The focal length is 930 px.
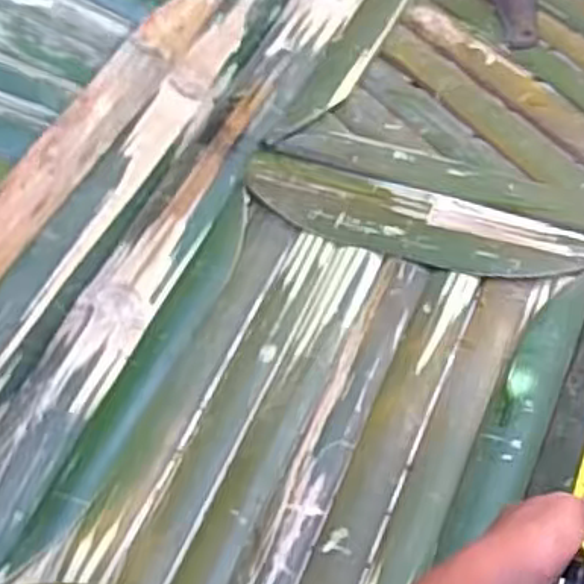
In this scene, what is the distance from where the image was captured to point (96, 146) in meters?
0.944

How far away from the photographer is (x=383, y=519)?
69.3 cm

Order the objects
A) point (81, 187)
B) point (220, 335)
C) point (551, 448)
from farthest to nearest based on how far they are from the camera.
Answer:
point (81, 187) → point (220, 335) → point (551, 448)

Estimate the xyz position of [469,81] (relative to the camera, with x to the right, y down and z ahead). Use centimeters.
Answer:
(18.6, -22.0, 96.6)

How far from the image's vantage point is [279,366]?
79.2cm

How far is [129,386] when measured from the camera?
803 millimetres

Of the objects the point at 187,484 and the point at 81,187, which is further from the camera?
the point at 81,187

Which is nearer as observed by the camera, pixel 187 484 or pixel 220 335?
pixel 187 484

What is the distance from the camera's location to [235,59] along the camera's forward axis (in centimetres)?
106.3

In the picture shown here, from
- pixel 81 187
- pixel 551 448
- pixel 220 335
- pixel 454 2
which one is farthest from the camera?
pixel 454 2

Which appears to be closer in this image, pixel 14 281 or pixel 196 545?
pixel 196 545

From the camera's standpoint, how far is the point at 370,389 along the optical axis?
0.763m

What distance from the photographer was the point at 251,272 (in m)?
0.855

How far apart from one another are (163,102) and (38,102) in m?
0.122

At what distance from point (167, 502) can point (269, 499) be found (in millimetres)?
81

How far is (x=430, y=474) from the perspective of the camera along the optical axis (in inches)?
27.92

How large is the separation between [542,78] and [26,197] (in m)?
0.520

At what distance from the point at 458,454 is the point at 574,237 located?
0.238m

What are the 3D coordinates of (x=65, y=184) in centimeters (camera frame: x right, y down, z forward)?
(-20.7, -9.9, 91.9)

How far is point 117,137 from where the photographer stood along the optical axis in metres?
0.958

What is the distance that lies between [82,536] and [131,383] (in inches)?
5.25

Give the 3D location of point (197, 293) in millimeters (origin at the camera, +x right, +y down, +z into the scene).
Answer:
(-81, 2, 848)
